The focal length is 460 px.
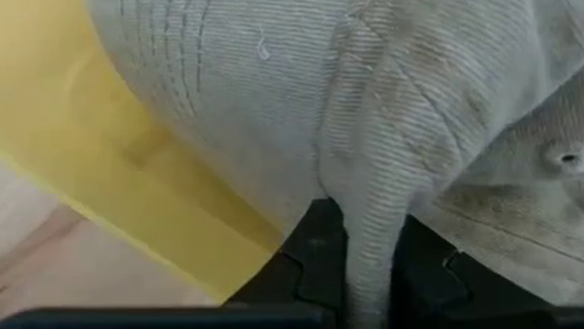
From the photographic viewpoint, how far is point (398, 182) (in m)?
0.076

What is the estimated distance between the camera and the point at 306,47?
0.090m

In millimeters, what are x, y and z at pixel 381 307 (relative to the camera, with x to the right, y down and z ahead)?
(15, 23, 76)

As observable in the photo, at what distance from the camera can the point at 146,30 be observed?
109mm

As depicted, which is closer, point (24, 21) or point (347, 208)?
point (347, 208)

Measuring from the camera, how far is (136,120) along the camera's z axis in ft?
0.512

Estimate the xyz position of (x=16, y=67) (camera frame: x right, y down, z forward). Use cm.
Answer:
(-9.0, -3.2, 14.9)

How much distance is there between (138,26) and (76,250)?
0.085m

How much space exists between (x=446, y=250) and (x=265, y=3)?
5.9 cm

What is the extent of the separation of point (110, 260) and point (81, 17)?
8.2 cm

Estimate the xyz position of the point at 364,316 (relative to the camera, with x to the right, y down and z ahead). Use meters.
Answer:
(0.012, 0.025, 0.075)

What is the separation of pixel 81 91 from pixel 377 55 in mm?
112

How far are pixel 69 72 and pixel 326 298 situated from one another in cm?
13.0

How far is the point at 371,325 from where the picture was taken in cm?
7.5

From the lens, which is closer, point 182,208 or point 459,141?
point 459,141

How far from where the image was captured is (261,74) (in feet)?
0.316

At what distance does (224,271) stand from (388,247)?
0.097m

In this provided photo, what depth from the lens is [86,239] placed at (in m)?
0.156

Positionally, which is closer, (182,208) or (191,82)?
(191,82)

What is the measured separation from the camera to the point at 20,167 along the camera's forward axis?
151 millimetres

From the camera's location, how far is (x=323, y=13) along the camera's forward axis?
0.286 feet

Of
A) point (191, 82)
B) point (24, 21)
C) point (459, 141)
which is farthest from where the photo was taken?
point (24, 21)

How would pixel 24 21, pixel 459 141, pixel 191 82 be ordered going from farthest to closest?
pixel 24 21, pixel 191 82, pixel 459 141
